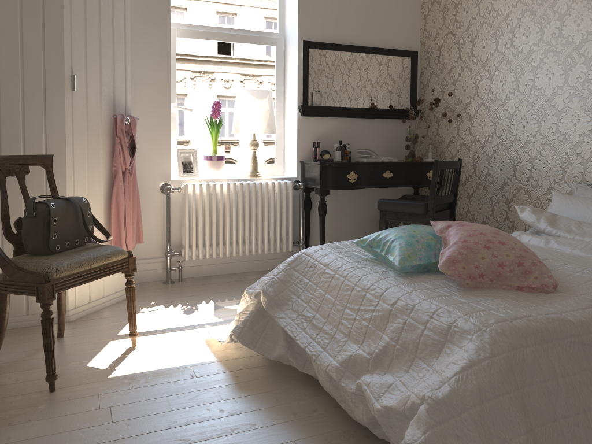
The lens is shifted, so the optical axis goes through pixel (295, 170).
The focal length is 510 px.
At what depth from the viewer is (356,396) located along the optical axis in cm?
150

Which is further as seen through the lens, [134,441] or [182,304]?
[182,304]

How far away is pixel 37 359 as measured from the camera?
2.23 meters

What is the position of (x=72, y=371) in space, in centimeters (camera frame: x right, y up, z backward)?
(-93, -83, -212)

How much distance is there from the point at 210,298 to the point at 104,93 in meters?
1.37

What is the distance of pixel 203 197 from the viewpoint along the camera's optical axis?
11.7 feet

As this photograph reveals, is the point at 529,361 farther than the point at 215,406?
No

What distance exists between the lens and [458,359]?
3.96ft

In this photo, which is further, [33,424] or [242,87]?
[242,87]

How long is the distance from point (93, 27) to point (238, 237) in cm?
166

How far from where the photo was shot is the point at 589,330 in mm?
1283

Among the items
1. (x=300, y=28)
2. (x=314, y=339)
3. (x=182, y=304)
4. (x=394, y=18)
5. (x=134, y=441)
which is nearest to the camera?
(x=134, y=441)

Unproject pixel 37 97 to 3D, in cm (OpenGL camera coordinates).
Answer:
(-132, 37, -261)

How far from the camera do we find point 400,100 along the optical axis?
425 cm

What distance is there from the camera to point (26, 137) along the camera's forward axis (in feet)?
8.52

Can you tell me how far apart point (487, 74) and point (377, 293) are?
2503 mm

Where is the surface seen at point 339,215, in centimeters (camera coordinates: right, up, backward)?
(34, -36, -408)

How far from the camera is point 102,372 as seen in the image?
2114 mm

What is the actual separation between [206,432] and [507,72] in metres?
2.90

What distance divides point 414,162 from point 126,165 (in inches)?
81.7

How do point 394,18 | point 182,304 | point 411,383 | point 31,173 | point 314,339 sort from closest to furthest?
point 411,383
point 314,339
point 31,173
point 182,304
point 394,18

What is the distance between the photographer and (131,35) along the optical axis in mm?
3389

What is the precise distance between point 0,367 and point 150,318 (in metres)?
0.76
